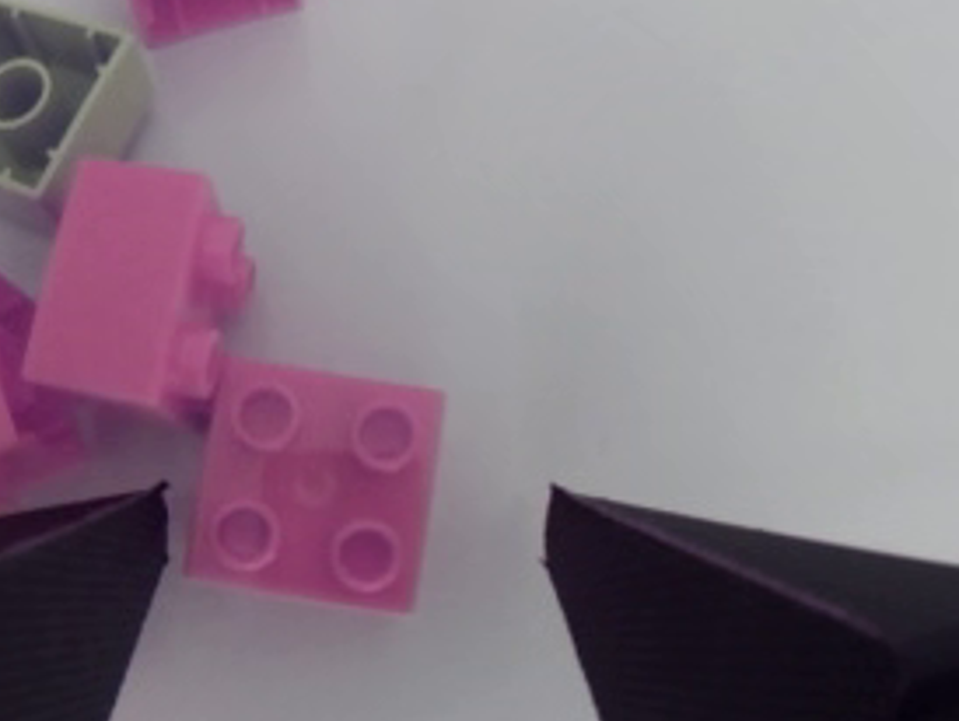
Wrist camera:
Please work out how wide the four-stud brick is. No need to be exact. 0.03 meters
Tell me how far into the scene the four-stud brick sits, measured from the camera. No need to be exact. 0.10 meters
